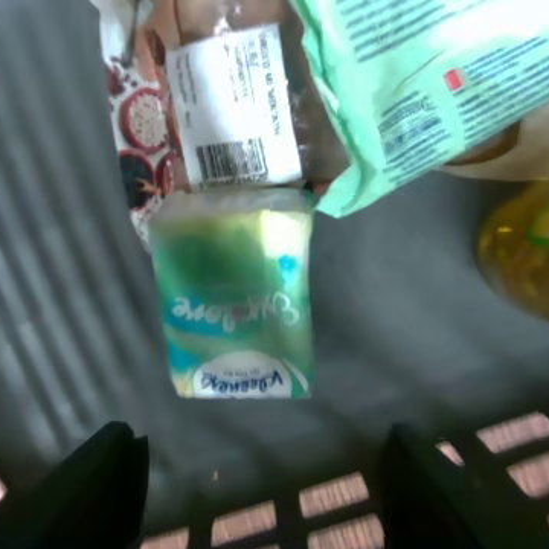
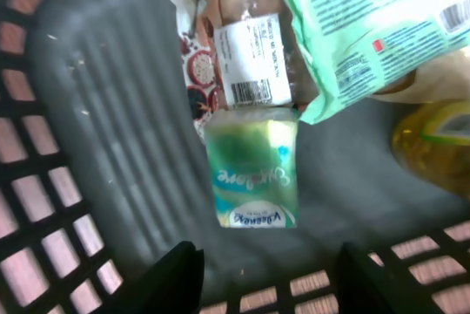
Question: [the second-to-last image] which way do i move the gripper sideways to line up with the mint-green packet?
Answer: right

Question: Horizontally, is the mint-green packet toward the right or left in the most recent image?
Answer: right

